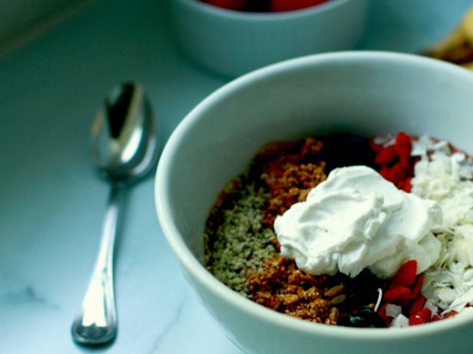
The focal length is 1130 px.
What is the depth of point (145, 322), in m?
0.423
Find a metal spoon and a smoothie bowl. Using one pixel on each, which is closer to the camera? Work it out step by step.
Metal spoon: at (120, 167), depth ~ 47.5 cm
Smoothie bowl: at (365, 216), depth ~ 39.5 cm
Comparison: 39.5 < 47.5
Answer: smoothie bowl
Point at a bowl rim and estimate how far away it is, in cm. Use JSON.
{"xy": [330, 329], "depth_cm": 33.9}
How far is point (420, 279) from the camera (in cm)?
39.8
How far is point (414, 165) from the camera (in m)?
0.445
